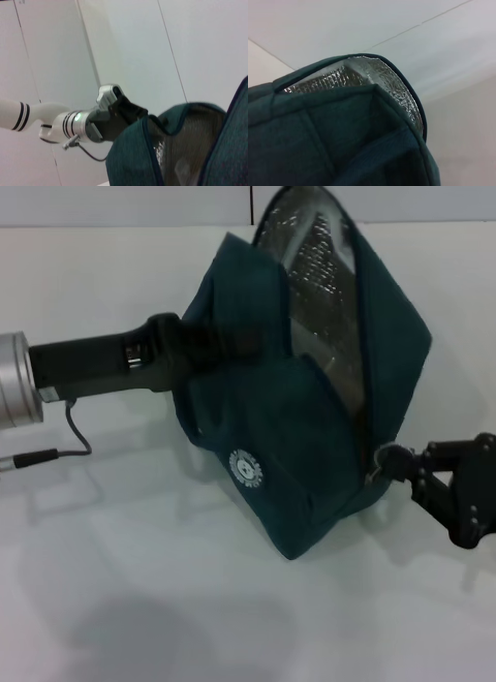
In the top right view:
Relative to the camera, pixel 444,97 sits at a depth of 145.7 cm.
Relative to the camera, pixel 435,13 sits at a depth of 56.0 cm.
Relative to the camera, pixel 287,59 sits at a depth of 52.2 cm.
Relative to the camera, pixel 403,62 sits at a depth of 76.0 cm.
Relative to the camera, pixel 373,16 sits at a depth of 49.0 cm.
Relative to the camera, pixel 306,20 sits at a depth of 43.1 cm.
